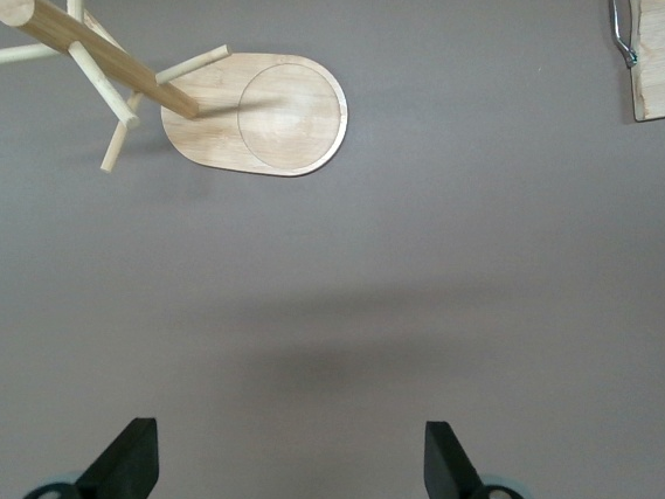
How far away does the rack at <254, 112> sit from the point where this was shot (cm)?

52.0 cm

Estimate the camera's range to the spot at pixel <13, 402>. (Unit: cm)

57.7 cm

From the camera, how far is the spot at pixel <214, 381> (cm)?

56.5 cm

